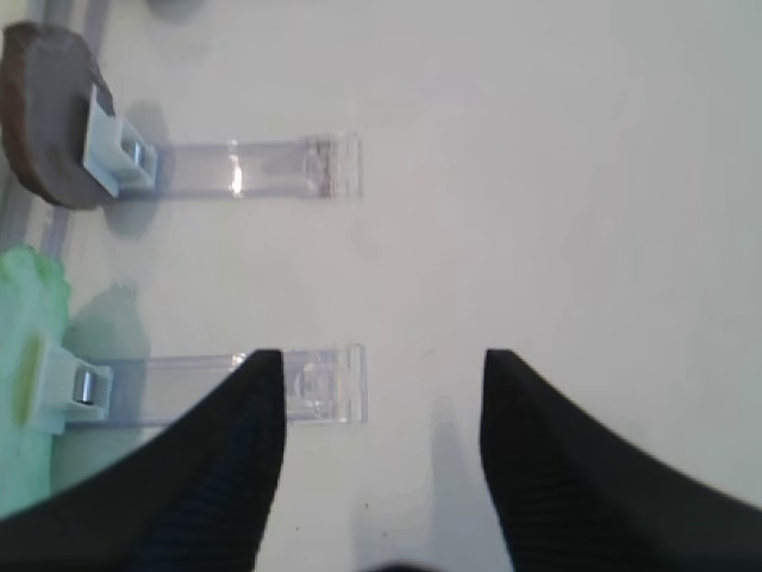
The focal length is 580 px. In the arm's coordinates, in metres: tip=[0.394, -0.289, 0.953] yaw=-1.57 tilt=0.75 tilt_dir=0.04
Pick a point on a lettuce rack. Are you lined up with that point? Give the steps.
Lettuce rack: pixel (308, 387)
Where the gripper would land, going straight down: (394, 447)
Error right in the image ≈ -0.043 m
Error up in the image ≈ 0.029 m
Image right, in the arm's axes = (cos(yaw), sin(yaw)) = (cos(-1.57), sin(-1.57)) = (0.001, -1.000)
Image up, in the arm's axes = (-sin(yaw), cos(yaw)) = (1.000, 0.001)
Move = error right × image right + error up × image up = -0.043 × (0.001, -1.000) + 0.029 × (1.000, 0.001) = (0.029, 0.043) m
Target = tip + move = (0.394, -0.289) + (0.029, 0.043) = (0.423, -0.246) m
Length of the move = √(0.029² + 0.043²) = 0.052 m
Lined up (within 0.02 m)? 0.052 ≥ 0.02, so no
